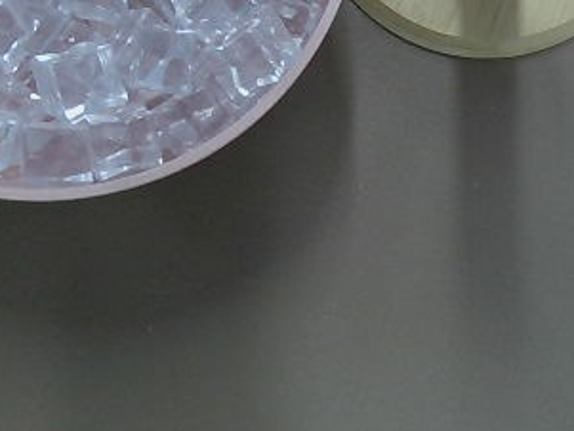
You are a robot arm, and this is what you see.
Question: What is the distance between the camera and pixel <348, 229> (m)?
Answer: Around 0.369 m

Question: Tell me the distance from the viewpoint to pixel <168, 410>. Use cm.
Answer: Around 36.8 cm

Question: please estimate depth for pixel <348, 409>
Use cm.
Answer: Around 36.4 cm

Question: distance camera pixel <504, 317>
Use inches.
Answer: Around 14.3 in

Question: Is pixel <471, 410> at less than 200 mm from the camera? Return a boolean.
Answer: False

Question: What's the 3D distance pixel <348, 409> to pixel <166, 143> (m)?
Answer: Around 0.136 m

